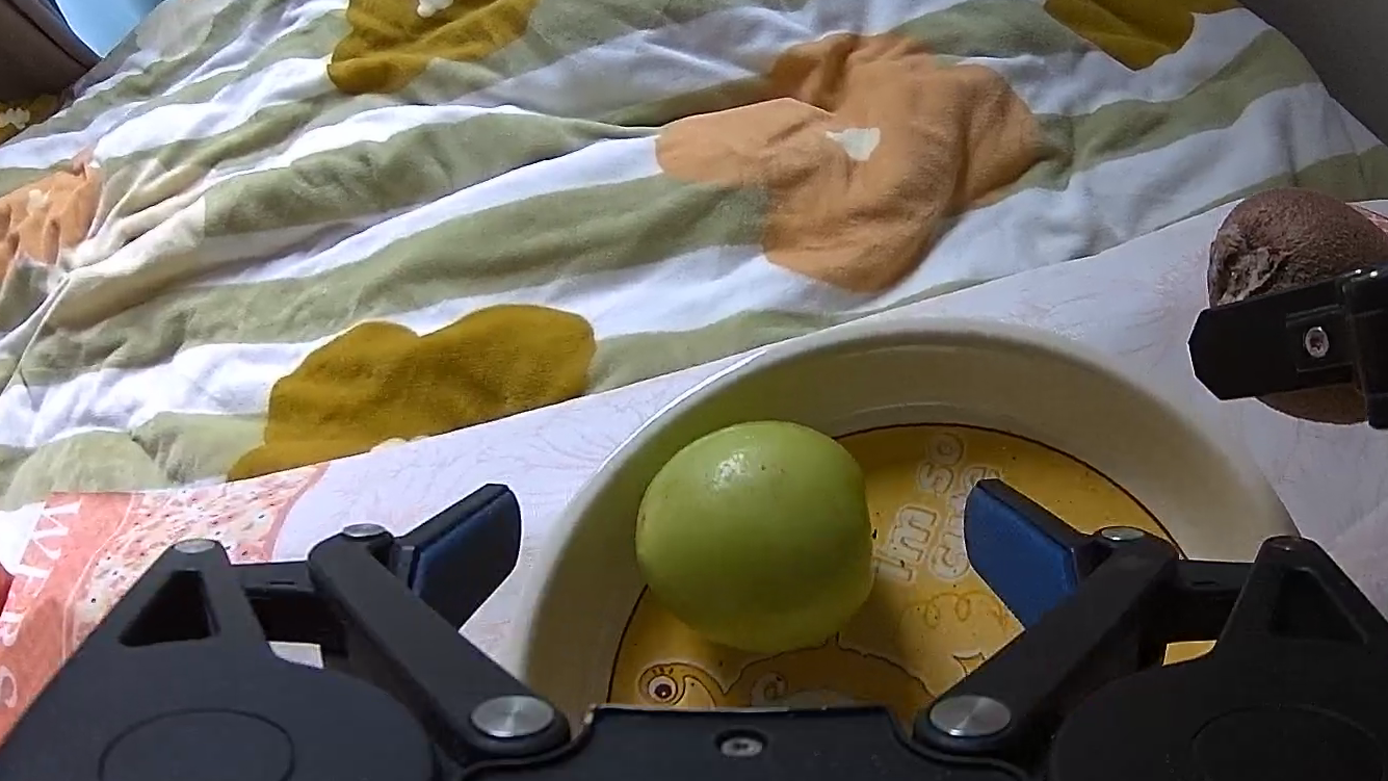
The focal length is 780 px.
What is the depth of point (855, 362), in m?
0.208
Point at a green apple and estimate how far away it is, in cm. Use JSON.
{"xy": [756, 546], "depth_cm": 15.7}
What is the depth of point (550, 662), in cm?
16.6
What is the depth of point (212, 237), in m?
0.573
